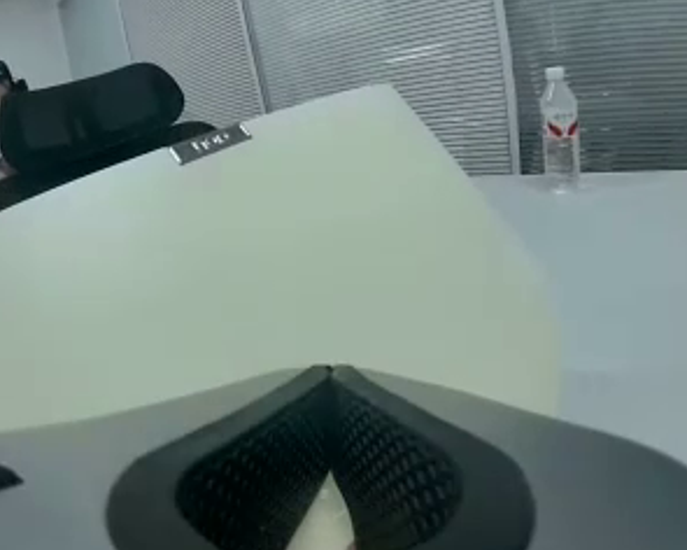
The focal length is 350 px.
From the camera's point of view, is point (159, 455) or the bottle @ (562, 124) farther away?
the bottle @ (562, 124)
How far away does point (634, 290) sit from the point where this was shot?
30.7 centimeters
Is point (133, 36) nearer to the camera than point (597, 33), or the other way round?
point (597, 33)
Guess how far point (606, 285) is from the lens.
32.7 centimeters
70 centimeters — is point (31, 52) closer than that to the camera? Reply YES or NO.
NO
